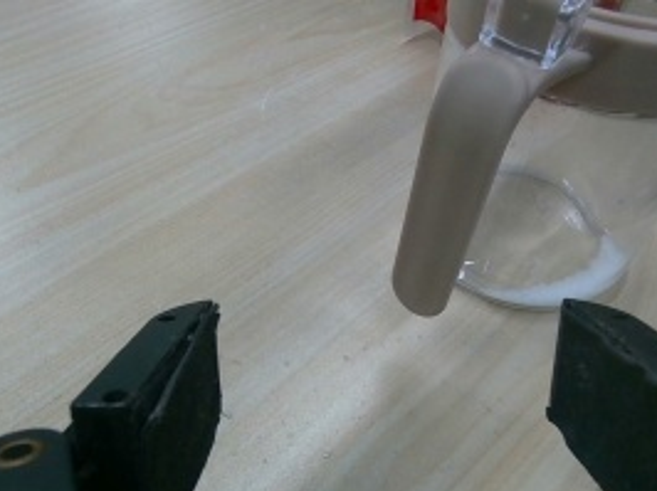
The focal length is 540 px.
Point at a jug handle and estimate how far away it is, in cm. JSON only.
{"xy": [492, 82], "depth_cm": 10.4}
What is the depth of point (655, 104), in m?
0.12
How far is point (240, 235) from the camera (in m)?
0.19
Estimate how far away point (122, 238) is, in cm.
19.0
